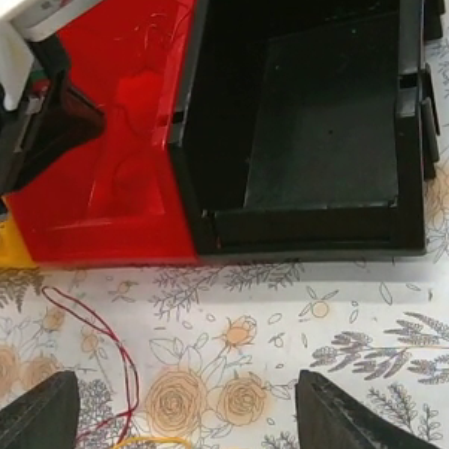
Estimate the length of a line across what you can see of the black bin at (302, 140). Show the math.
Real span ≈ 12.4 cm
Edge pixels: (177, 97), (432, 104)
Span in pixels = √((432 − 177)² + (104 − 97)²) = 255 px
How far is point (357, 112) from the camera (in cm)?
34.0
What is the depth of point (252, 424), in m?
0.312
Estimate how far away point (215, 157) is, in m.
0.321
